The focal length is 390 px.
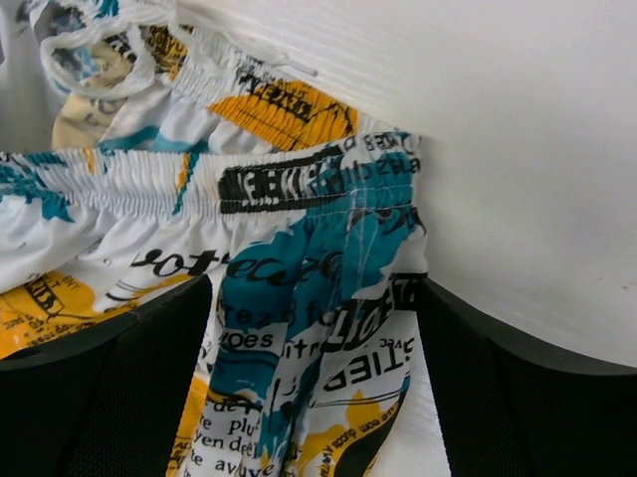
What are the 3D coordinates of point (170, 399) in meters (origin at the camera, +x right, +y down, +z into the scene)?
(-0.046, 0.049, 0.115)

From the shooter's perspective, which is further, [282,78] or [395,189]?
[282,78]

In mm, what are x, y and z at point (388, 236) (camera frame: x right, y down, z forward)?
(21, 0, 134)

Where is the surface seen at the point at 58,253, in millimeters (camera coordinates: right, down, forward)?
(-112, 8, 161)

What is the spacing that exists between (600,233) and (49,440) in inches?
6.90

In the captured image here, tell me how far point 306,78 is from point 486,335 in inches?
4.60

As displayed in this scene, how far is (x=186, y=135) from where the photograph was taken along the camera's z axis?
16.0 cm

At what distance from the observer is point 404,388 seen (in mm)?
149

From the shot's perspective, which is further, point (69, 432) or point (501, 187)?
point (501, 187)

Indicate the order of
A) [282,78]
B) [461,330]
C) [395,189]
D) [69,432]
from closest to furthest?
[69,432] < [461,330] < [395,189] < [282,78]

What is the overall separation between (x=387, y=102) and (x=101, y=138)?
121 mm

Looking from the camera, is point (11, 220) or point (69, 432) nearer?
point (69, 432)

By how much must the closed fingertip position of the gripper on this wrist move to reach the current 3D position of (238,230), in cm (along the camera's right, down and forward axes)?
(-2.9, -2.1, 0.4)

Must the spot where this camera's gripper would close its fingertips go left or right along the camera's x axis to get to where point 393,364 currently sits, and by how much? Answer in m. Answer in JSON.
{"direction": "right", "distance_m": 0.030}

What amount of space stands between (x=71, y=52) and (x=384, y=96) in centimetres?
13.2

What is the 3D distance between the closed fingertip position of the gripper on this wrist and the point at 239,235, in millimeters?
35

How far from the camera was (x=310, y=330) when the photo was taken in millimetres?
135

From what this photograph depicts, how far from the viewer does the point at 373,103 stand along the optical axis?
0.152m

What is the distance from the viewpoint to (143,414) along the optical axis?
0.323ft

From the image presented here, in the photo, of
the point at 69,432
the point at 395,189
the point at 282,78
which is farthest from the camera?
the point at 282,78

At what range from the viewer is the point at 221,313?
138mm

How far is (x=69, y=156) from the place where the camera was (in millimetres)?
154

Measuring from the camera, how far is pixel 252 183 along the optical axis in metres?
0.149

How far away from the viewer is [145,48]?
154mm

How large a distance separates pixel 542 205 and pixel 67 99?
0.201m

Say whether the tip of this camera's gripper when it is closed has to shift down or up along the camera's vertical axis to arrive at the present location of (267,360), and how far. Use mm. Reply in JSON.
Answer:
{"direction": "down", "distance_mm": 26}
